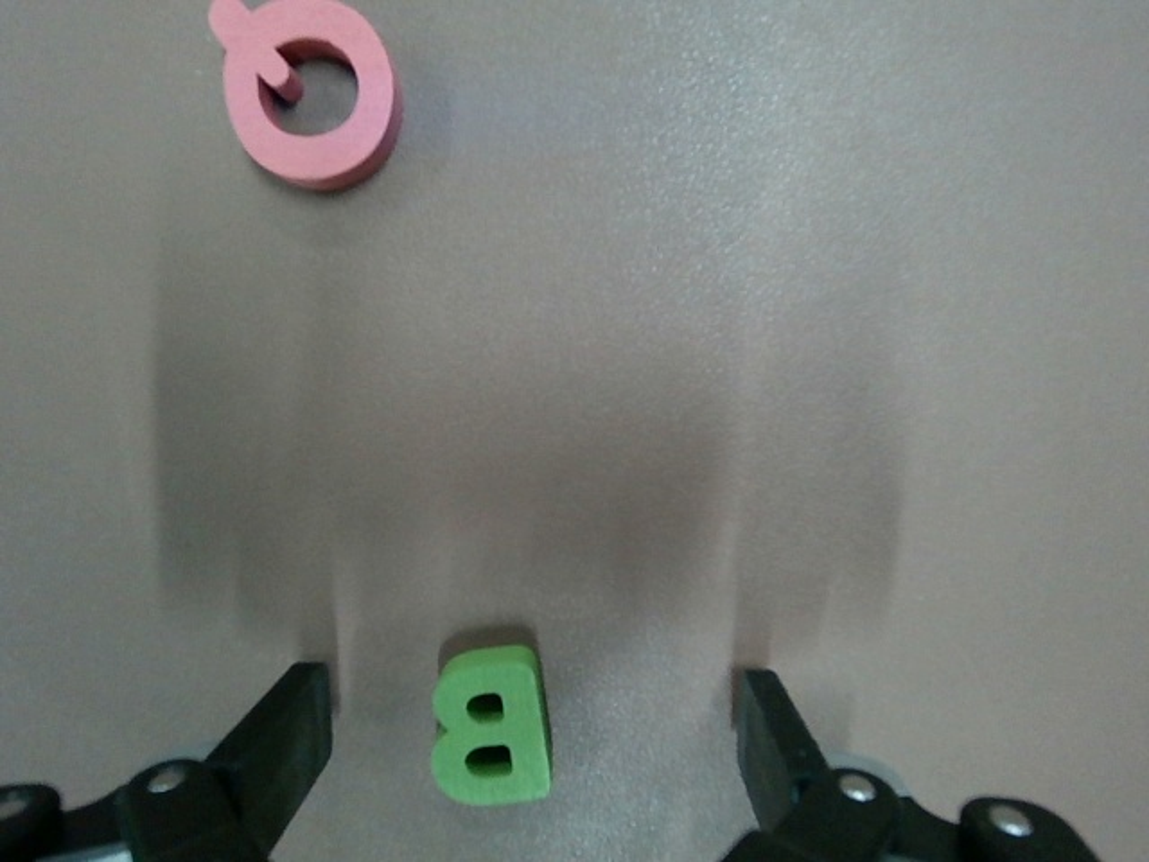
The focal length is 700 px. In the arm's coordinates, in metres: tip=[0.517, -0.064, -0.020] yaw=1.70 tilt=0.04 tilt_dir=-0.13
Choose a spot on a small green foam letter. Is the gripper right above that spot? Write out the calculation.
Small green foam letter: pixel (492, 749)
Where the gripper would land: (536, 701)
Offset right in the picture ≈ -0.008 m
Offset up in the picture ≈ -0.003 m
Picture right, in the arm's axes = (cos(yaw), sin(yaw)) = (cos(1.70), sin(1.70)) = (-0.129, 0.992)
Picture up, in the arm's axes = (-sin(yaw), cos(yaw)) = (-0.992, -0.129)
Move = offset right × picture right + offset up × picture up = -0.008 × (-0.129, 0.992) + (-0.003) × (-0.992, -0.129) = (0.004, -0.008) m
New position = tip + move = (0.517, -0.064) + (0.004, -0.008) = (0.521, -0.072) m
Distance to move = √(0.004² + (-0.008)²) = 0.009 m
Lined up (within 0.02 m)? 0.009 < 0.02, so yes
